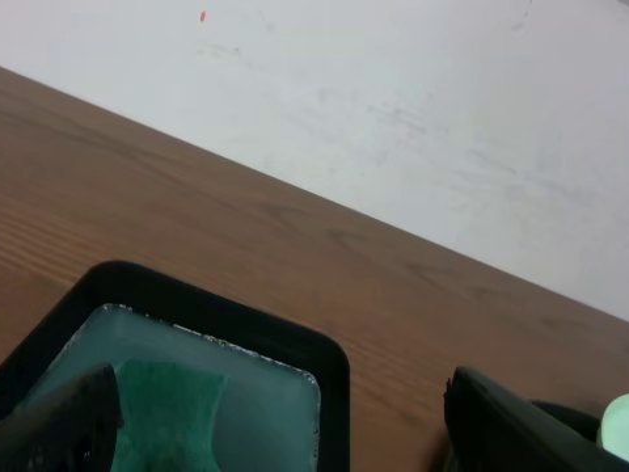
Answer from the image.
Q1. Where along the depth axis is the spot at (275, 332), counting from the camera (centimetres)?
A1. It's 30.9 centimetres away.

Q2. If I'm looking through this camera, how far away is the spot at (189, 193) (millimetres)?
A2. Maybe 487 millimetres.

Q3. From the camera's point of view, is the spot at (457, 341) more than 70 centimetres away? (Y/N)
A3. N

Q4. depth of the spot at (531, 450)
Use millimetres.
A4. 67 millimetres from the camera.

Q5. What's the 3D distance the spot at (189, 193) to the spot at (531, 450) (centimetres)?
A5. About 46.4 centimetres apart.

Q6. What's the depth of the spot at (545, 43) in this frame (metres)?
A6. 0.510 metres from the camera.

